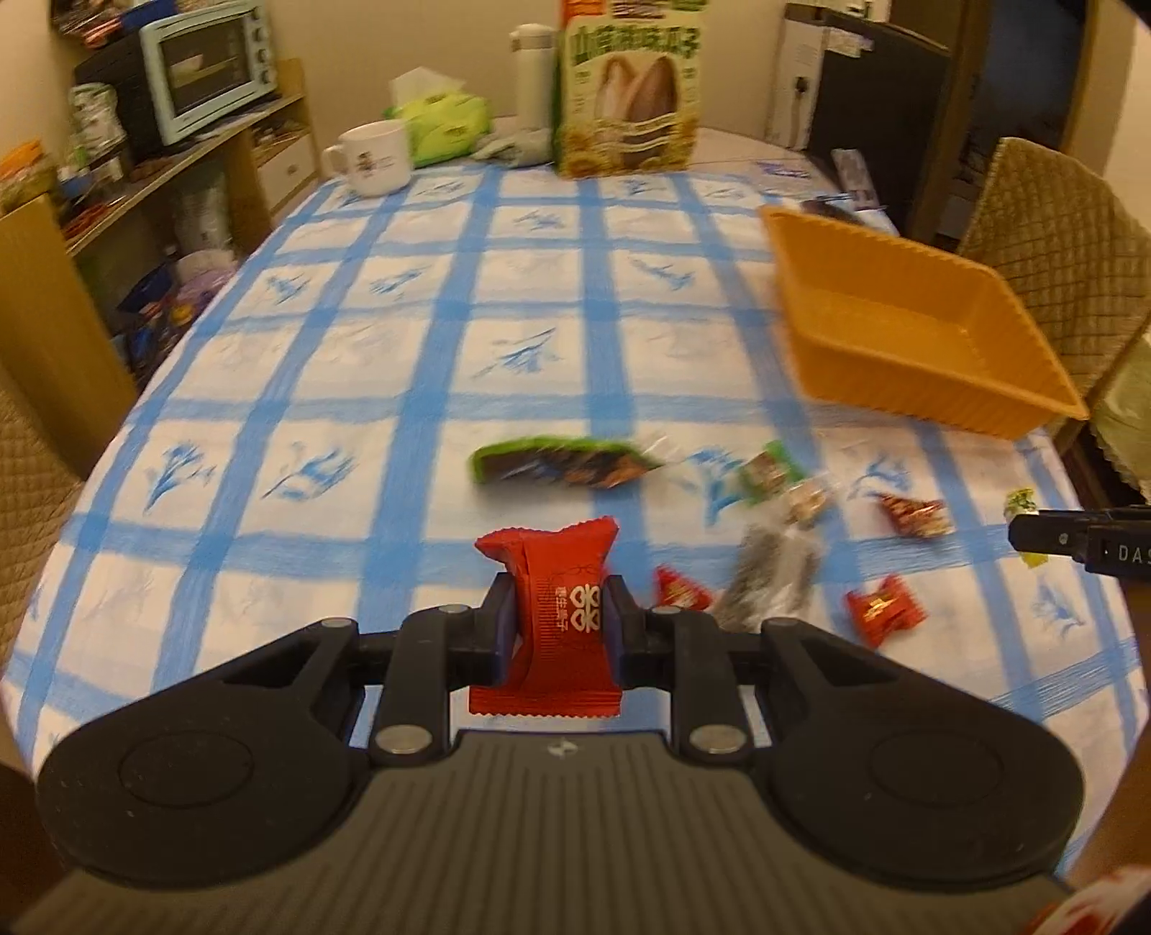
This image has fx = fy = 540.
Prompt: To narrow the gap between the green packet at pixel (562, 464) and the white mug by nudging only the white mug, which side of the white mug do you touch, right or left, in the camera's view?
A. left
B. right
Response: A. left

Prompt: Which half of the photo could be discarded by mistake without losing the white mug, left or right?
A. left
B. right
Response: B. right

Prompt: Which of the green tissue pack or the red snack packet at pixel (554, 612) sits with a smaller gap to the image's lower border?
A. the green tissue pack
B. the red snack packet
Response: B. the red snack packet

